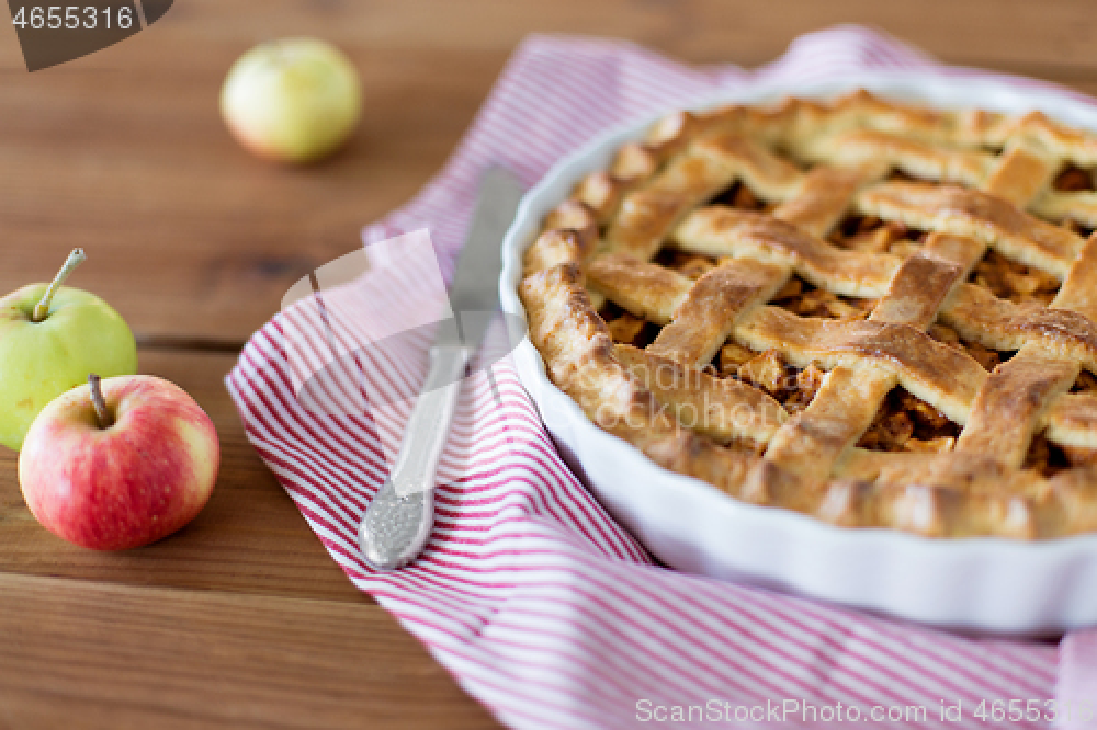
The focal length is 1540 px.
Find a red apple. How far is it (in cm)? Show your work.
Pixel: (119, 463)
Endpoints: (23, 487), (216, 437)
Size in pixels = √((216 − 23)² + (487 − 437)²) = 199 px
Actual size ≈ 6.4 cm
Distance from the camera = focal length × actual size / size in pixels = 1540 × 6.4 / 199 = 49.5 cm
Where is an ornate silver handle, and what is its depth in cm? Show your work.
Pixel: (415, 468)
Endpoints: (382, 568), (455, 345)
Size in pixels = √((455 − 382)² + (568 − 345)²) = 235 px
Actual size ≈ 8.1 cm
Distance from the camera = focal length × actual size / size in pixels = 1540 × 8.1 / 235 = 53.1 cm
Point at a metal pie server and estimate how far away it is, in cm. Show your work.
Pixel: (442, 386)
Endpoints: (385, 566), (507, 172)
Size in pixels = √((507 − 385)² + (566 − 172)²) = 412 px
Actual size ≈ 15.0 cm
Distance from the camera = focal length × actual size / size in pixels = 1540 × 15.0 / 412 = 56.1 cm
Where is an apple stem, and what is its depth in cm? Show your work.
Pixel: (58, 283)
Endpoints: (34, 321), (82, 248)
Size in pixels = √((82 − 34)² + (321 − 248)²) = 87 px
Actual size ≈ 3.0 cm
Distance from the camera = focal length × actual size / size in pixels = 1540 × 3.0 / 87 = 53.1 cm
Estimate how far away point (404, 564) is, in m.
0.51
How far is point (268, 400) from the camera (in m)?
0.56
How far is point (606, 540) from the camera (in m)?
0.50
